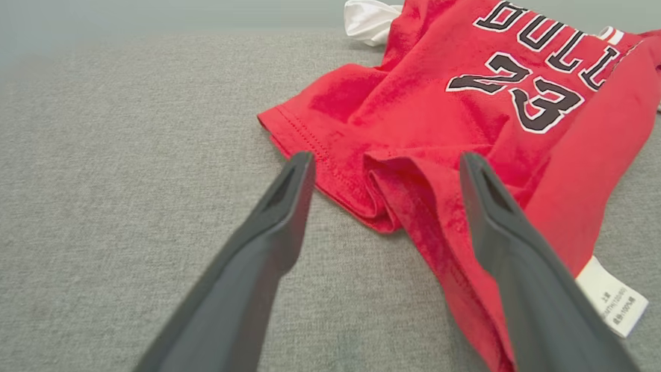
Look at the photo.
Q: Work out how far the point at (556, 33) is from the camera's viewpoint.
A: About 29 centimeters
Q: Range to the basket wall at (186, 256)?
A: This photo doesn't show any basket wall.
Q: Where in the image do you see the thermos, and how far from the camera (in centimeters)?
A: I can't find the thermos in this picture.
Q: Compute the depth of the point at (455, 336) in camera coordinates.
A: About 16 centimeters
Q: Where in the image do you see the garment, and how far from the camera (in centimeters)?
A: (497, 112), 23 centimeters
